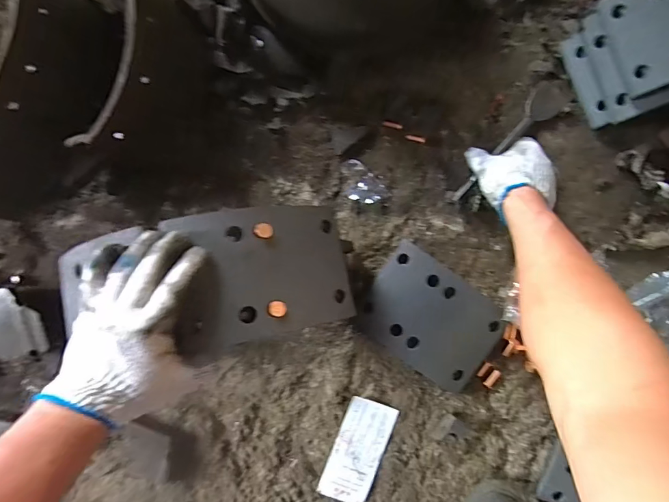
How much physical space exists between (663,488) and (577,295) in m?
0.150

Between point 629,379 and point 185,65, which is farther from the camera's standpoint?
point 185,65

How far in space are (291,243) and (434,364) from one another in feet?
0.827

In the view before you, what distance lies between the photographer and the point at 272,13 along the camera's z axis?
1.791 ft

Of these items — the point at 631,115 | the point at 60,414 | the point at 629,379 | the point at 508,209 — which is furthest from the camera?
the point at 631,115

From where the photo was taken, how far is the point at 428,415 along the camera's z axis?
525 millimetres

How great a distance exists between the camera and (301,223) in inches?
17.02

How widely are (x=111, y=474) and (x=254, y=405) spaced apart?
21.5cm

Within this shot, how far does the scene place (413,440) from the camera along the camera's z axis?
1.729 feet

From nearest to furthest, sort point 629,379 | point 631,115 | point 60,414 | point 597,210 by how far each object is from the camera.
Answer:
point 629,379 → point 60,414 → point 631,115 → point 597,210

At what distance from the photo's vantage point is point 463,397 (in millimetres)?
524

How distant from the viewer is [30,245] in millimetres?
595

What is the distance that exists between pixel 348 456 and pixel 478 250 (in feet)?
1.091

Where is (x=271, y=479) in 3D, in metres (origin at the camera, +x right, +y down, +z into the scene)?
(-0.082, 0.309, 0.546)

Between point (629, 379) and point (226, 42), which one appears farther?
point (226, 42)

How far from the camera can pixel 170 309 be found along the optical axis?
361mm

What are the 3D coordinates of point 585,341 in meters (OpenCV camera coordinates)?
(0.191, 0.069, 0.280)

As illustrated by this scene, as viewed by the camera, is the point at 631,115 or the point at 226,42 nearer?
the point at 631,115

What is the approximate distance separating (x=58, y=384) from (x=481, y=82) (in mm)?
611

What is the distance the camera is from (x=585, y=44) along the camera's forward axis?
512 mm

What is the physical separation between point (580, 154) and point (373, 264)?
0.343 meters

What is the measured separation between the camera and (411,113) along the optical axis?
0.565 m

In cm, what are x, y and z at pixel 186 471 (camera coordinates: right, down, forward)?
(-19.3, 29.5, 55.2)
